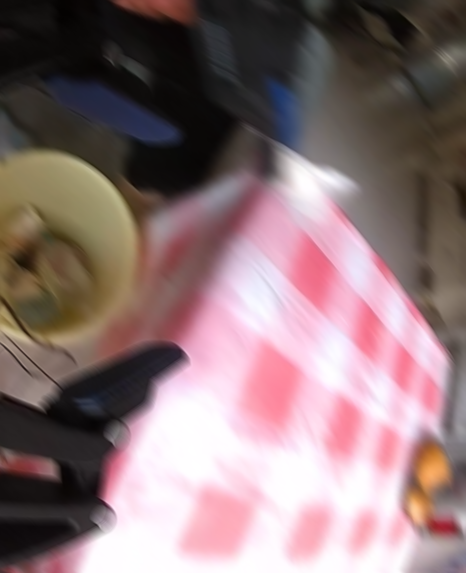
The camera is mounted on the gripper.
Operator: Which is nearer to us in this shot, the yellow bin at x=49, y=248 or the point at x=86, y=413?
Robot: The point at x=86, y=413
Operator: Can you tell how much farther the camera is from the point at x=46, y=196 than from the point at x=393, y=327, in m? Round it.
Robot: 0.05m
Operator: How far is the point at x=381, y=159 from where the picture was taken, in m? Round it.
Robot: 1.70m
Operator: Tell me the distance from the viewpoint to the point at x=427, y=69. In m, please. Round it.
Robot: 3.19m
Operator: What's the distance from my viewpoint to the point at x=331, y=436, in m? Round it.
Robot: 0.25m
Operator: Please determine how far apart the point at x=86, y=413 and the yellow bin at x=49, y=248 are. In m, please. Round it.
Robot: 0.48m
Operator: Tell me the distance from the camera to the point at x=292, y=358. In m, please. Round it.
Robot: 0.24m
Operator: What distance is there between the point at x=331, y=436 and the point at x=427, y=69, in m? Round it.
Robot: 5.19m
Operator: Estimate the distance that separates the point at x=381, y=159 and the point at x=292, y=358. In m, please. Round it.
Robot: 1.90m
